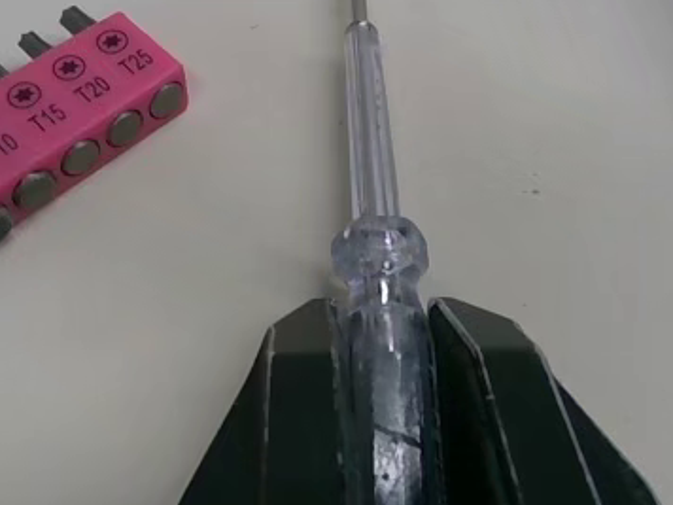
How far does the camera sit from the spot at pixel (282, 17)? A rough figure will do. Spell it out.
fifteen centimetres
Depth estimate for the pink bit holder @ (10, 142), please. A rough figure will do. Spell it out.
twelve centimetres
I'm wondering how far the spot at pixel (46, 390) is from the pink bit holder @ (10, 142). A rough figure will do. Spell it out.
four centimetres
The spot at pixel (120, 392) to the spot at pixel (371, 331), how far? A rough figure will do. Spell it out.
four centimetres
How much distance lies between the spot at pixel (282, 17) and the spot at pixel (123, 470), point to point? A rough figure will do. Spell it out.
nine centimetres
